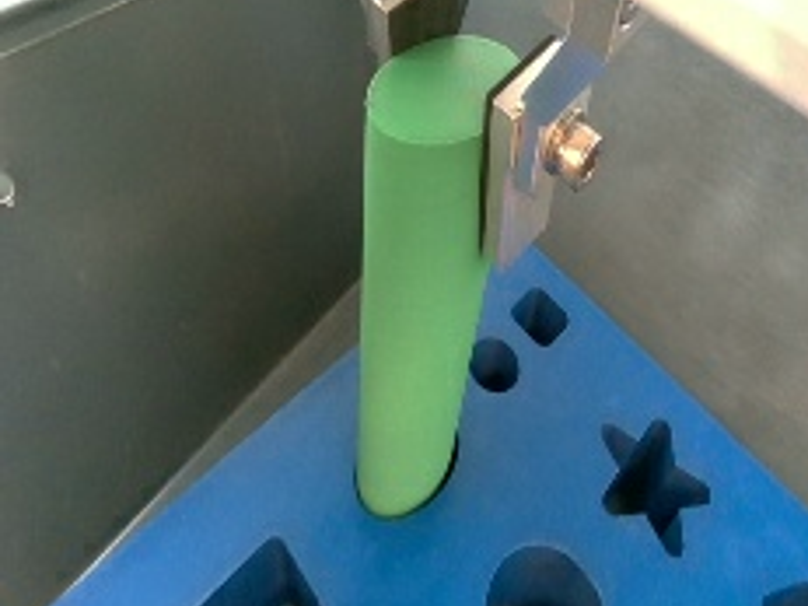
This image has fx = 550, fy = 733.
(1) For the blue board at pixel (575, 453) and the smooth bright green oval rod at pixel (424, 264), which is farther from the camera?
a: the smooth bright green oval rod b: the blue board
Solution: b: the blue board
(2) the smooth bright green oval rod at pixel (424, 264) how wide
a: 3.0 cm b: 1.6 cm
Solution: a: 3.0 cm
